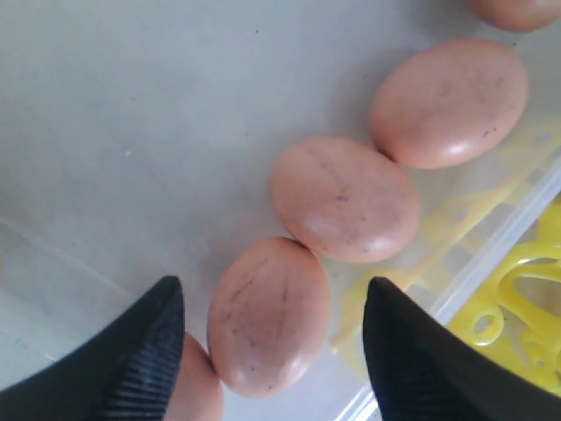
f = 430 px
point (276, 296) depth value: 141 mm
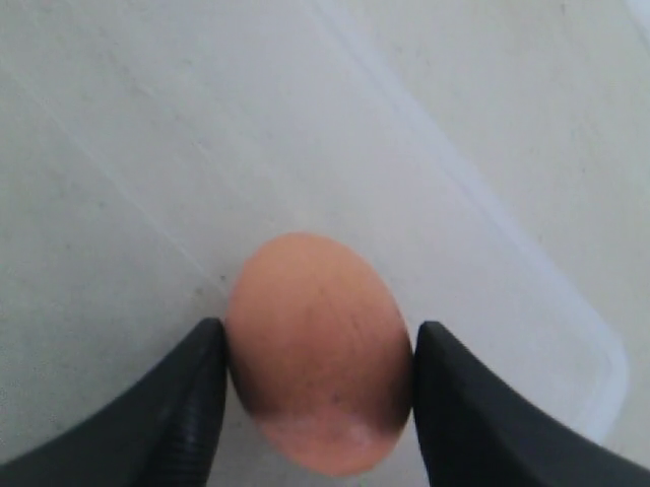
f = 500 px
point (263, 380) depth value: 107 mm
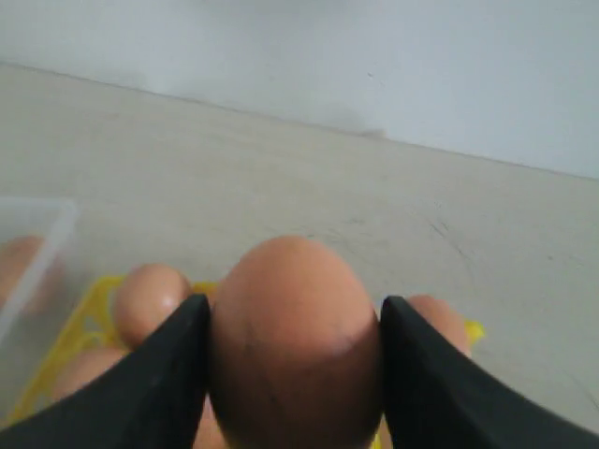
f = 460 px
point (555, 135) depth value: 384 mm
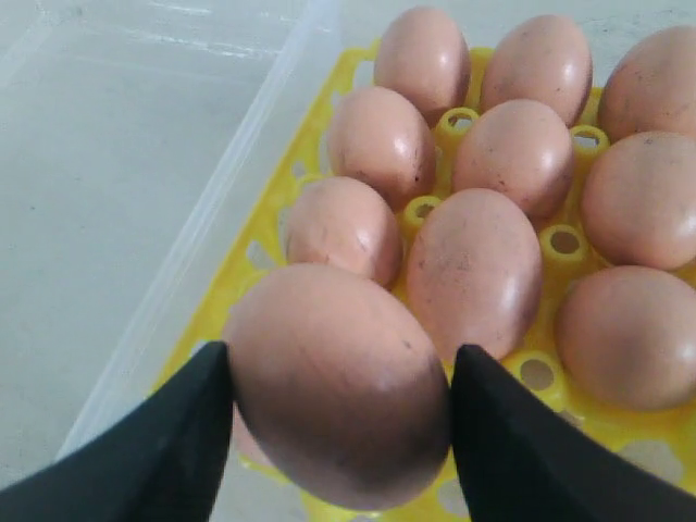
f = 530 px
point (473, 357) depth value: 107 mm
